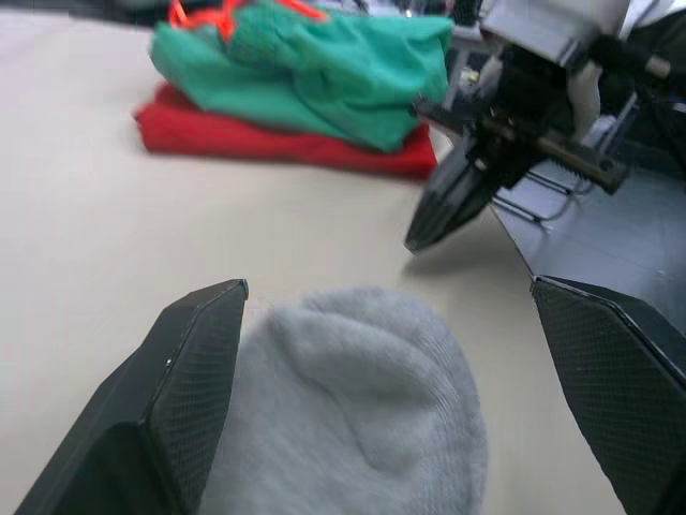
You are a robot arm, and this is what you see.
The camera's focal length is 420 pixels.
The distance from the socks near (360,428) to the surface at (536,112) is 6.8 in.
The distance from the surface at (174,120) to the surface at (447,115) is 7.3 in.
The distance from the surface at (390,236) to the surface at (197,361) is 7.4 in.
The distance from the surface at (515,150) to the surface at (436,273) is 2.9 in.
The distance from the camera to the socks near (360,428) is 4.1 in.
